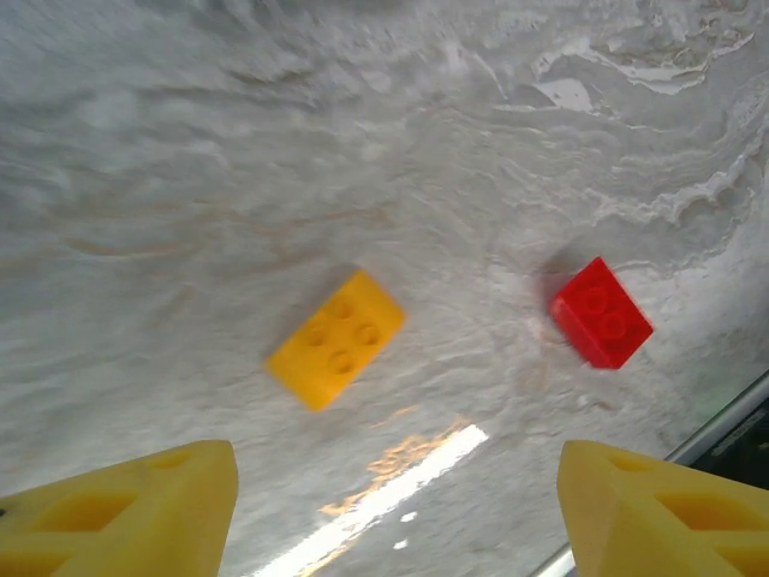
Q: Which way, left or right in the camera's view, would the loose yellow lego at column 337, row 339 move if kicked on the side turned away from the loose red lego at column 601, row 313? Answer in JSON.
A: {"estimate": "right"}
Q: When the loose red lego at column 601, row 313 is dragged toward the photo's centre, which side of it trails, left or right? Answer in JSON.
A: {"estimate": "right"}
